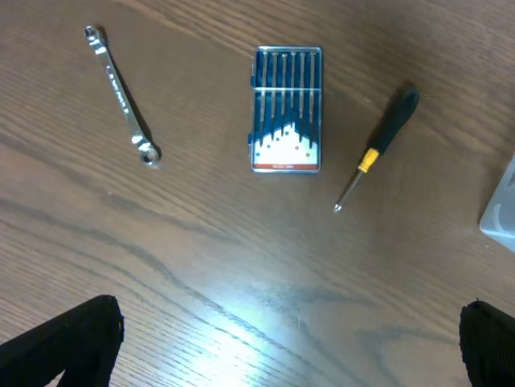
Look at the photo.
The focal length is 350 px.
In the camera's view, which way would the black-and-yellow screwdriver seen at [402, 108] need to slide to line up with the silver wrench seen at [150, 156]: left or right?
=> Left.
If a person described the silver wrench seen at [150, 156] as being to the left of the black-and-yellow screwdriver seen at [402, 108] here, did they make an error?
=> No.
